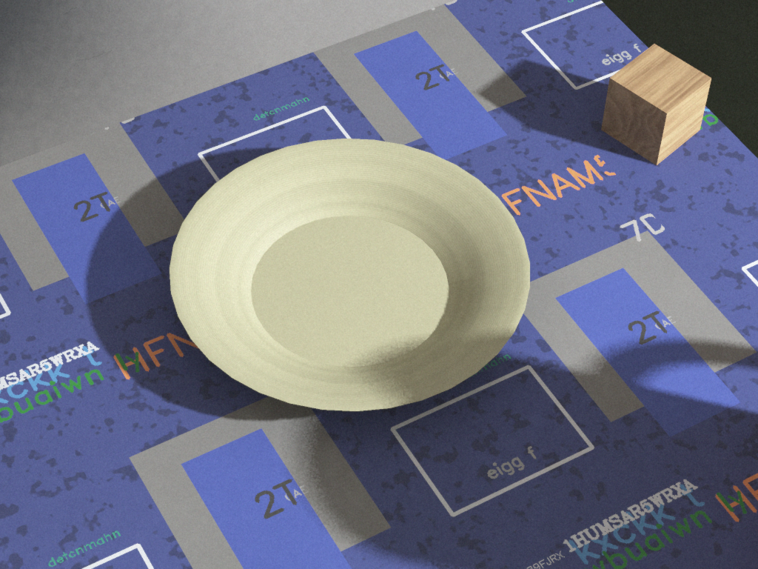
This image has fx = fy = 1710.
Input: Does the plate fit in 20 centimeters of space side to side?
A: Yes
B: No
Output: A
Input: What's the distance from my viewpoint to the cube?
A: 34.6 centimeters
B: 71.8 centimeters
Output: B
